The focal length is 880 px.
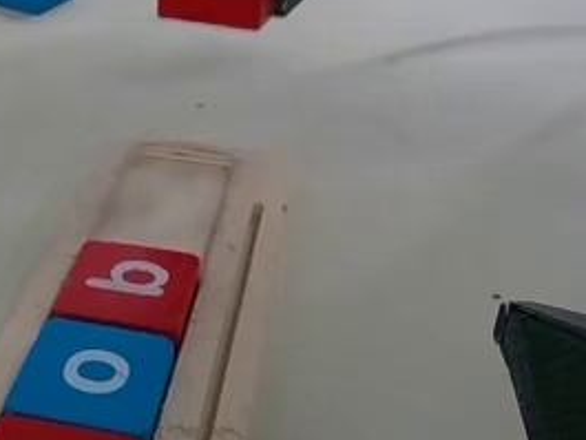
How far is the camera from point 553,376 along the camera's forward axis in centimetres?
9.6

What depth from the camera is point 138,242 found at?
0.818ft

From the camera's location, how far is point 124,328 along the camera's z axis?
0.21 metres

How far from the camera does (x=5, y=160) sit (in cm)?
28.4

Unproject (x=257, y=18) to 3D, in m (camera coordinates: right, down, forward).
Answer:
(-0.012, -0.064, 0.285)

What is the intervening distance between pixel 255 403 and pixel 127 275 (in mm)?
48

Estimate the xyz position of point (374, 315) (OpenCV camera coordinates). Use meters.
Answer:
(0.021, 0.026, 0.239)

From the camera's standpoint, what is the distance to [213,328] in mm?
217

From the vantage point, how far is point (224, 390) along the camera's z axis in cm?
20.1

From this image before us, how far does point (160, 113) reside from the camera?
0.33m

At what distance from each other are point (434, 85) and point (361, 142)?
65 millimetres

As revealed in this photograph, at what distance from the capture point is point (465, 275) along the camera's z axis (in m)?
0.26

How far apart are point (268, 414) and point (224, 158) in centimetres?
11.7

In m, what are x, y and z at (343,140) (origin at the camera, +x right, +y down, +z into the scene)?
(0.017, -0.028, 0.325)

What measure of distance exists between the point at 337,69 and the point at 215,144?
0.09m

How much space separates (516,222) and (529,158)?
0.05 meters

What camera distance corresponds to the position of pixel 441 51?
404 mm

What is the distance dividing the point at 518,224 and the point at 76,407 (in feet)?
0.54
